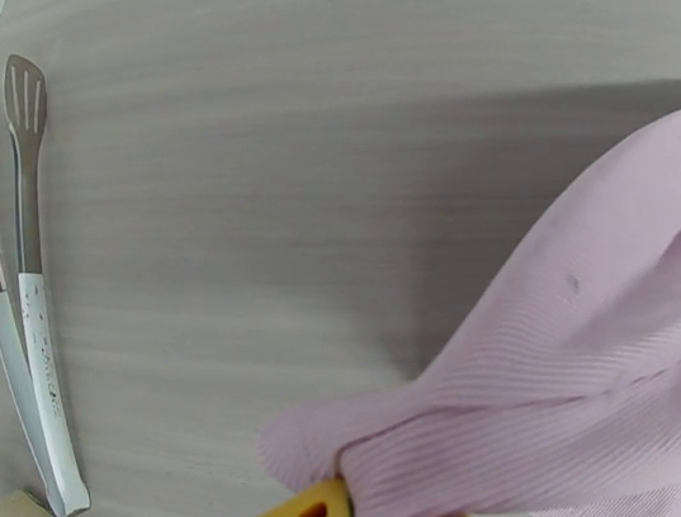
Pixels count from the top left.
Estimate the camera's range to point (x=142, y=450). I need it in cm. Reply in plain English.
Answer: Estimated at 26.2 centimetres.
From this vantage point, how far off is point (x=261, y=132)? I need it in cm. Reply in plain English.
Answer: 27.3 centimetres from the camera.
ok so point (x=85, y=8) and point (x=453, y=13), which one is further away from the camera in this shot
Reply in plain English.
Answer: Point (x=85, y=8).
Give the 3D distance separating point (x=142, y=450) and point (x=269, y=20). I need it in cm. Reply in plain English.
Answer: Close to 25.1 centimetres.
What depth does the camera see point (x=61, y=403) at? I need it in cm. Reply in plain English.
Answer: About 27.1 centimetres.
How far away does point (x=43, y=134) sit from the point where this was shot? I need it in cm. Reply in plain English.
Answer: Its depth is about 30.4 centimetres.
For this image, determine the depth of point (x=269, y=20). I need it in cm. Reply in plain English.
Answer: Somewhere near 28.3 centimetres.
